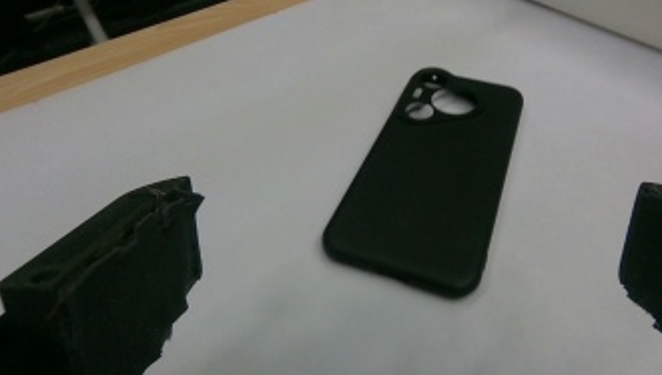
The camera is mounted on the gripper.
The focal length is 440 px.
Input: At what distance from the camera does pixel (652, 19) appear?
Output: 302 millimeters
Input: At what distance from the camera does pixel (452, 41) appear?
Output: 343 millimeters
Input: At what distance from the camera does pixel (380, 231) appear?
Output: 210 millimeters
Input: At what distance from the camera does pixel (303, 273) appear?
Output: 210 millimeters
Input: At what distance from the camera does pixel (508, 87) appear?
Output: 281 millimeters
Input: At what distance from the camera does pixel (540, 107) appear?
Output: 280 millimeters
